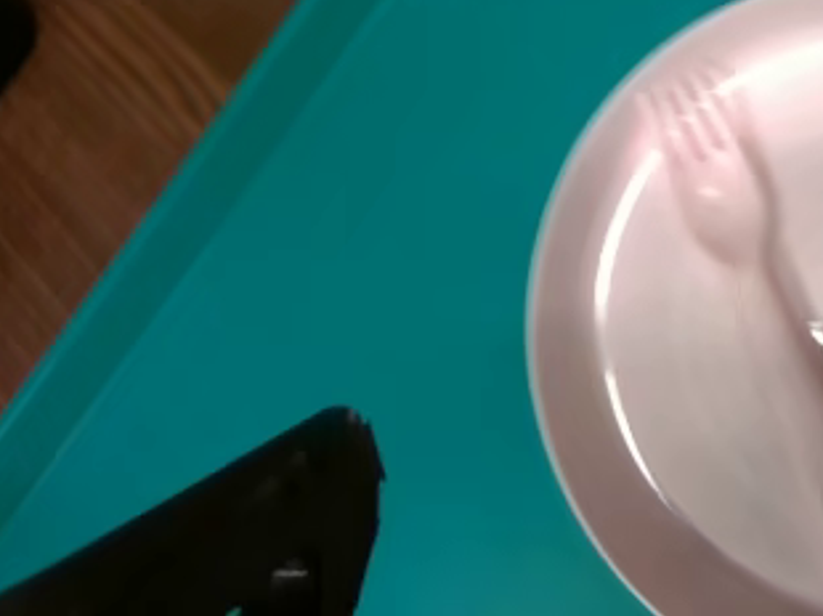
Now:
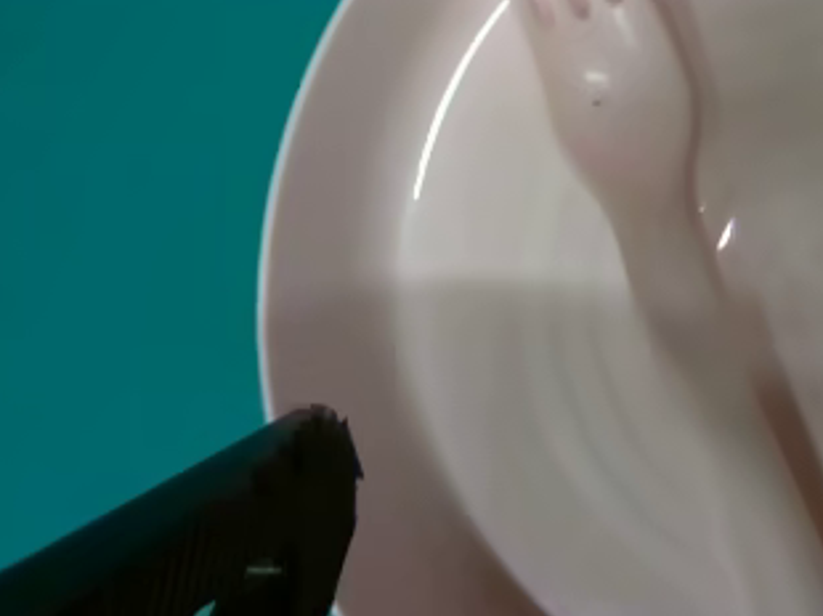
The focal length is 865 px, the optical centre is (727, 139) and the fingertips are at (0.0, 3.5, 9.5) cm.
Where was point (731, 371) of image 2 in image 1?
[806, 374]
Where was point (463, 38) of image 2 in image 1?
[632, 177]
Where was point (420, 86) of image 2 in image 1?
[611, 207]
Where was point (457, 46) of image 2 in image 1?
[629, 182]
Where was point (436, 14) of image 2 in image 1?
[618, 166]
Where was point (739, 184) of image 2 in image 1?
[800, 250]
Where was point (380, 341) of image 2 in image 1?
[592, 366]
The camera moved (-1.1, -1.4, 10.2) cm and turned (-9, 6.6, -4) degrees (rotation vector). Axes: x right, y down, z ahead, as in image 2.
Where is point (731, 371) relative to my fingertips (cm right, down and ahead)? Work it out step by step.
Same point in image 1: (806, 374)
Lens distortion: small
Corrected for the turn = (806, 374) rotated by (9, -6.6, 4) degrees = (694, 234)
Parallax in y = 234 - 371 = -137 px
Pixels from centre = 234 - 139 = 95 px
Depth = (focal length · move down - pixels from centre · move ahead) / parallax = (865 · (-1.4) - 95 · 10.2) / (-137) = (-1211 - 969) / (-137) = -2180 / (-137) = 15.9 cm
Right of the camera = (x - centre x) · depth / focal length = (731 - 727) · 15.9 / 865 = 0.1 cm
Down from the camera = (y - centre y) · depth / focal length = (371 - 139) · 15.9 / 865 = 4.3 cm
Offset = (right, down, depth) - fingertips = (0.1, 4.3, 15.9) - (0.0, 3.5, 9.5) = (0.1, 0.8, 6.4) cm
Between the fingers? no
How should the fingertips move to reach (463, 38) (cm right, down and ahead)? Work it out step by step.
Same point in image 1: (632, 177)
Lens distortion: small
Corrected for the turn = (632, 177) rotated by (9, -6.6, 4) degrees = (531, 30)
Parallax in x = 531 - 463 = 68 px
Pixels from centre = 531 - 727 = -196 px
Depth = (focal length · move right - pixels from centre · move ahead) / parallax = (865 · (-1.1) - (-196) · 10.2) / 68 = (-951.5 - (-1999.2)) / 68 = 1047.7 / 68 = 15.4 cm
Right of the camera = (x - centre x) · depth / focal length = (463 - 727) · 15.4 / 865 = -4.7 cm
Down from the camera = (y - centre y) · depth / focal length = (38 - 139) · 15.4 / 865 = -1.8 cm
Offset = (right, down, depth) - fingertips = (-4.7, -1.8, 15.4) - (0.0, 3.5, 9.5) = (-4.7, -5.3, 5.9) cm
Between the fingers? no
